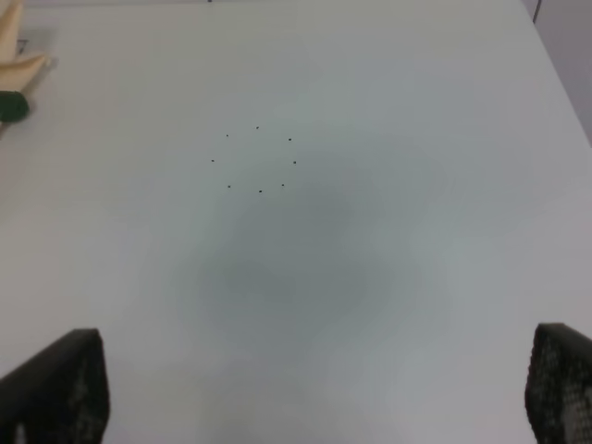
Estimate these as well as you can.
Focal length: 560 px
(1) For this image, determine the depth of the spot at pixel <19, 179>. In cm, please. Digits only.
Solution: 50.8
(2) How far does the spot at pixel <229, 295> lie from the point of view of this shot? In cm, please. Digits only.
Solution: 43.1
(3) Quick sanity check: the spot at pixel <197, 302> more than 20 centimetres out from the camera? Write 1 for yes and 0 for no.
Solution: 1
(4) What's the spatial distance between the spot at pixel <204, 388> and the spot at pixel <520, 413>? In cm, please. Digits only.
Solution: 20.9
